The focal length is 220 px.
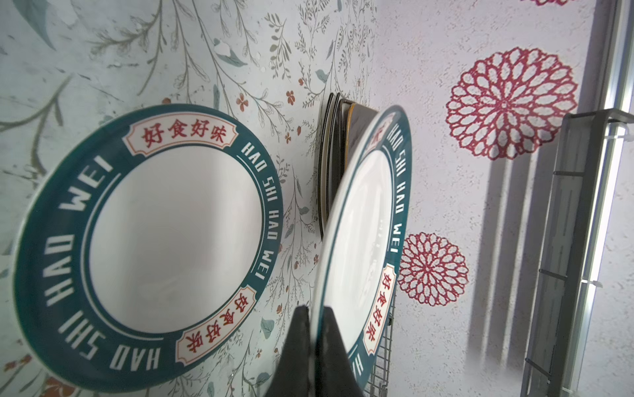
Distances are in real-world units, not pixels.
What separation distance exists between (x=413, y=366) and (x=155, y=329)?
652 mm

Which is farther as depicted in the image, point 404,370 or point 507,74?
point 404,370

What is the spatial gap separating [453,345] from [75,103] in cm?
73.0

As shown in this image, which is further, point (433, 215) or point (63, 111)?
point (433, 215)

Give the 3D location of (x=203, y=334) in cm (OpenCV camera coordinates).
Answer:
(-9.5, 11.4, 18.9)

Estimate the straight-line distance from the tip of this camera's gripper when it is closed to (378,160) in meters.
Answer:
0.11

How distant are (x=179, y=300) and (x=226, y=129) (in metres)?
0.13

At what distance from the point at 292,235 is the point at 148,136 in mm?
202

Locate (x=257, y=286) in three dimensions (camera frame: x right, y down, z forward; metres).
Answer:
(-0.062, 0.095, 0.241)

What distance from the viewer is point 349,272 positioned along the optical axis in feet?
0.56

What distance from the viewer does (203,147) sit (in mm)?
173

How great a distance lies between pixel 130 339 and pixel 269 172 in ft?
0.51

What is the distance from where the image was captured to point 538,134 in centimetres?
44.1

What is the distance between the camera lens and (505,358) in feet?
1.58

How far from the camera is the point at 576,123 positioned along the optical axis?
347 mm

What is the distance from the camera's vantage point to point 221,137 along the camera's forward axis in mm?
179

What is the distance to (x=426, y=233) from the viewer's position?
0.55 meters

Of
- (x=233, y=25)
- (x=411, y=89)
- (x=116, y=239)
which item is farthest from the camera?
(x=411, y=89)

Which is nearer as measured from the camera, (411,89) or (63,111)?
(63,111)

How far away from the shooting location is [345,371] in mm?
61

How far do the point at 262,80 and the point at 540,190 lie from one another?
22.01 inches

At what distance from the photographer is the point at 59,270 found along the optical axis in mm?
109

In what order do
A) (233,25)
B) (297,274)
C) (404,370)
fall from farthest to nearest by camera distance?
(404,370), (297,274), (233,25)

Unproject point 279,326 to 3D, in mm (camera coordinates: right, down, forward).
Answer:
(-46, 167, 297)

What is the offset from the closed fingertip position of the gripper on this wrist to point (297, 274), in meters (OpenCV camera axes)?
(-0.024, 0.061, 0.231)

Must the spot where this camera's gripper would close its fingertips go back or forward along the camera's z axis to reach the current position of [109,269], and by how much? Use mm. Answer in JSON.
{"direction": "forward", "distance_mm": 37}

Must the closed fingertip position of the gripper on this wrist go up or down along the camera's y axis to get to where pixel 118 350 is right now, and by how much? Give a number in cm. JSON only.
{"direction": "down", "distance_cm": 3.8}
